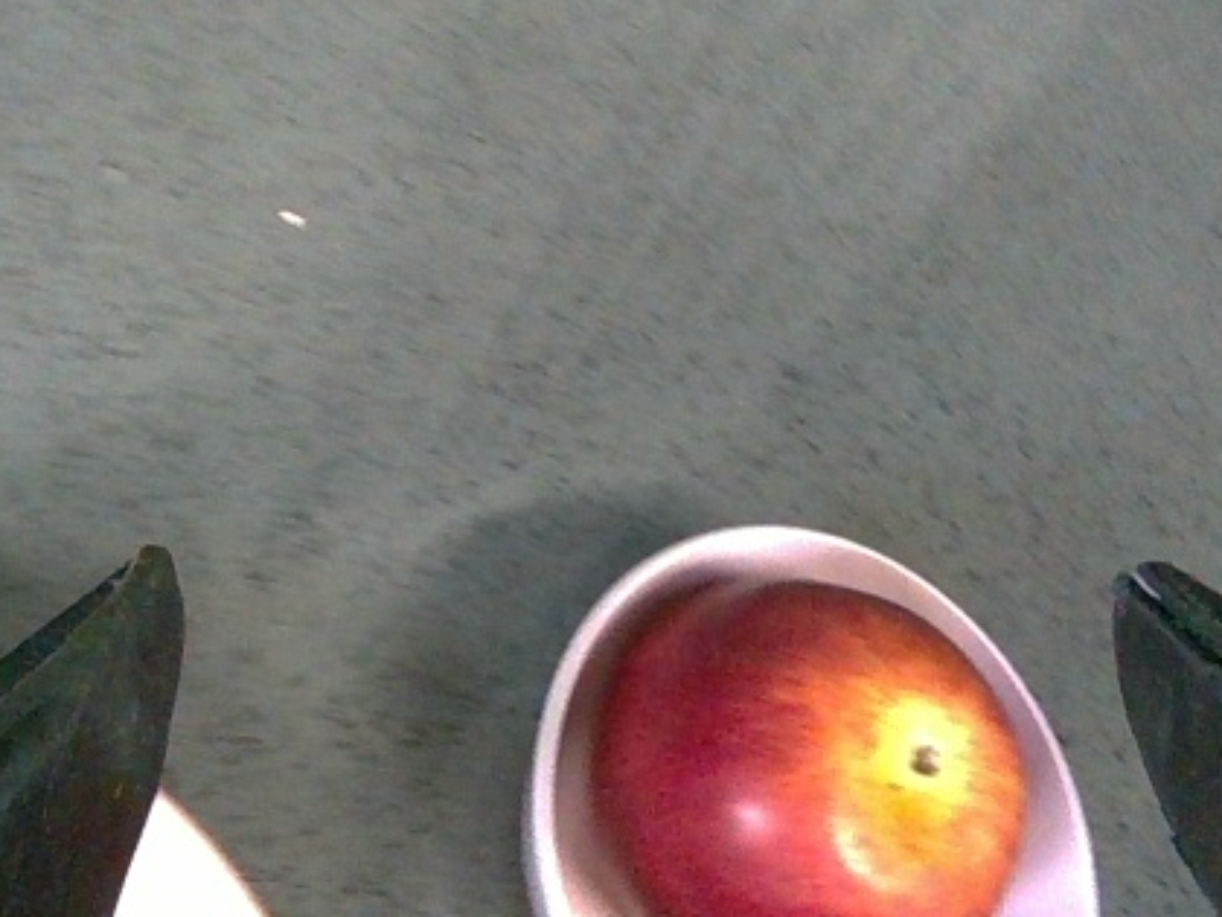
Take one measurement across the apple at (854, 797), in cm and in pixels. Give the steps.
Physical size ≈ 7.8 cm
Edges: (590, 787), (1024, 805)
Apparent size = sqrt((1024 - 590)^2 + (805 - 787)^2) = 434 px
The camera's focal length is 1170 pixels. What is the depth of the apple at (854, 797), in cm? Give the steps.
Distance from the camera = focal length * physical size / apparent size = 1170 * 7.8 / 434 = 21.0 cm
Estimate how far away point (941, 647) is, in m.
0.22
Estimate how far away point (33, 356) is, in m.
0.26
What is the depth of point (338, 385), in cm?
28.5
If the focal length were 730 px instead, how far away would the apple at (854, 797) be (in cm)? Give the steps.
Distance from the camera = focal length * physical size / apparent size = 730 * 7.8 / 434 = 13.1 cm
